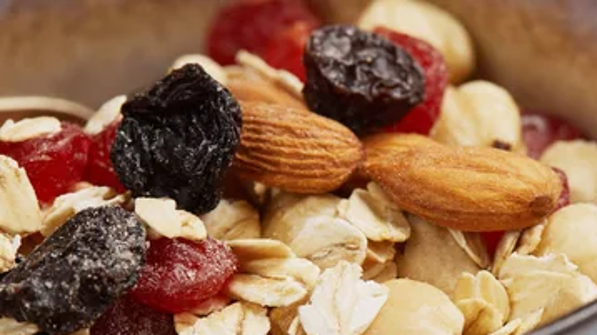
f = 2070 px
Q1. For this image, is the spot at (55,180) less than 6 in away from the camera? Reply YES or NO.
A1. NO.

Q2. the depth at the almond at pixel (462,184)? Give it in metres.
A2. 0.234 m.

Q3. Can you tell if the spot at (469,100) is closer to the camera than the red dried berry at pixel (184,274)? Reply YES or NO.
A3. NO.

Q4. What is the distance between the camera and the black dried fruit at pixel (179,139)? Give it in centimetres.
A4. 23.3 cm.

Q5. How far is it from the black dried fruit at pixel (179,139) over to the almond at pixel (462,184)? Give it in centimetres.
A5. 3.2 cm.

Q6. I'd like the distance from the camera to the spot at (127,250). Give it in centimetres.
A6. 21.9 cm.

